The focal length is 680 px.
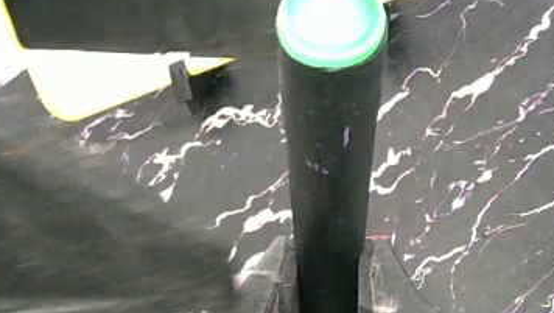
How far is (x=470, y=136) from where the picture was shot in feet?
1.296

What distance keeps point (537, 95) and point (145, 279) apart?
349mm

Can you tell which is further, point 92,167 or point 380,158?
point 380,158

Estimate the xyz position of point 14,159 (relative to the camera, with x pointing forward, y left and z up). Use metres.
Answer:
(0.081, 0.029, 0.000)

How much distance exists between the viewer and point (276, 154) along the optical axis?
1.521 ft

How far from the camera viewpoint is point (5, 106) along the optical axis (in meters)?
0.084

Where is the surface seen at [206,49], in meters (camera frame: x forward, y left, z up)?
(0.161, 0.016, 0.025)

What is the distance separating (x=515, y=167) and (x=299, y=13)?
11.94 inches

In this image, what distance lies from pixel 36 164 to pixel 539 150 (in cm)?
33.6

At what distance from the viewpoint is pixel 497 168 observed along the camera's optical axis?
0.374m

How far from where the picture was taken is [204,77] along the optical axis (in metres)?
0.532

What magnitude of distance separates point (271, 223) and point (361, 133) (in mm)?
330

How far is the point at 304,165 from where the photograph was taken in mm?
110

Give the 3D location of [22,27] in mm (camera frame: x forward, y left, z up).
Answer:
(170, 60, 31)

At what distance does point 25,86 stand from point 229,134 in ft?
0.890

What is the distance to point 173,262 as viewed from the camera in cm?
8.8

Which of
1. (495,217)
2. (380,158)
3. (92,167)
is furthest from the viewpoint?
(380,158)

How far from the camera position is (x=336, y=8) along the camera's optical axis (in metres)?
0.095

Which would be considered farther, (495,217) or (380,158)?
(380,158)

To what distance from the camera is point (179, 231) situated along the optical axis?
0.283 ft

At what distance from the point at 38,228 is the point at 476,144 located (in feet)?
1.108

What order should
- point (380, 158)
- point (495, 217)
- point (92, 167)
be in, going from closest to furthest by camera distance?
point (92, 167), point (495, 217), point (380, 158)
